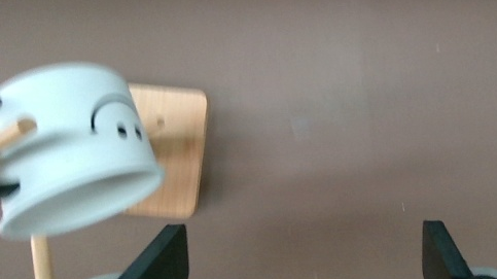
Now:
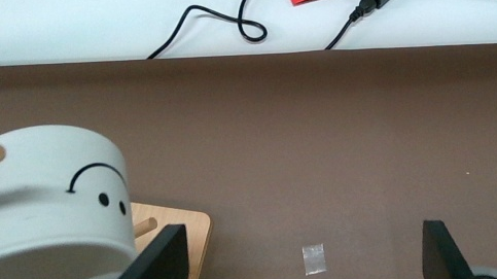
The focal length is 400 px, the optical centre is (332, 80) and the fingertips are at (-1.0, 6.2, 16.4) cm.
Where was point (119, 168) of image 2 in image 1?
[124, 92]
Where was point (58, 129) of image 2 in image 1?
[63, 71]
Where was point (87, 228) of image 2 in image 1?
[116, 159]
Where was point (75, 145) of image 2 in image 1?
[82, 82]
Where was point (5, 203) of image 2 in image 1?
[43, 147]
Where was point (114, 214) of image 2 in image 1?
[133, 142]
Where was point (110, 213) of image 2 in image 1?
[130, 142]
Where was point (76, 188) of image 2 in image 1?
[97, 129]
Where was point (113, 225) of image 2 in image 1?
[135, 152]
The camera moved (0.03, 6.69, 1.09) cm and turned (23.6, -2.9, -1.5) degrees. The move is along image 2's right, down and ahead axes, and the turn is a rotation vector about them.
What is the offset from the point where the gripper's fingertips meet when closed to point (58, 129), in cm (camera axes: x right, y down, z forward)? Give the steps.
Same point in image 1: (63, 71)
Lens distortion: small
Without the rotation = (63, 71) rotated by (-23.6, 2.9, 1.5) degrees = (71, 234)
Parallax in y = 234 - 129 = 105 px
Pixels from centre = 234 - 80 = 154 px
Depth = (focal length * move down - pixels from centre * move ahead) / parallax = (400 * 6.69 - 154 * 1.09) / 105 = (2676 - 167.86) / 105 = 2508.14 / 105 = 23.9 cm
Right of the camera: about -16.6 cm
Down from the camera: about 2.9 cm
Offset = (right, down, depth) - fingertips = (-16.6, 2.9, 23.9) - (-1.0, 6.2, 16.4) = (-15.6, -3.3, 7.5) cm
Between the fingers? no
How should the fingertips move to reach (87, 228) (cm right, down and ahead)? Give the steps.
Same point in image 1: (116, 159)
Lens distortion: small
Without the rotation = (116, 159) rotated by (-23.6, 2.9, 1.5) degrees = (100, 345)
Parallax in y = 345 - 228 = 117 px
Pixels from centre = 345 - 80 = 265 px
Depth = (focal length * move down - pixels from centre * move ahead) / parallax = (400 * 6.69 - 265 * 1.09) / 117 = (2676 - 288.85) / 117 = 2387.15 / 117 = 20.4 cm
Right of the camera = (x - centre x) * depth / focal length = (87 - 332) * 20.4 / 400 = -12.5 cm
Down from the camera = (y - centre y) * depth / focal length = (228 - 80) * 20.4 / 400 = 7.5 cm
Offset = (right, down, depth) - fingertips = (-12.5, 7.5, 20.4) - (-1.0, 6.2, 16.4) = (-11.5, 1.3, 4.0) cm
Between the fingers? no
